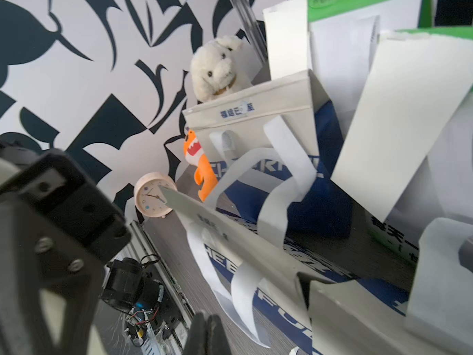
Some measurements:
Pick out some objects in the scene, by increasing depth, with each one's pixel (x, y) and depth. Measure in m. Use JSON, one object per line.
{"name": "blue and white paper bag", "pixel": [226, 128], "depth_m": 0.329}
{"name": "white plush dog", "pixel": [214, 73], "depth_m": 0.583}
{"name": "orange toy", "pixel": [194, 155], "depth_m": 0.646}

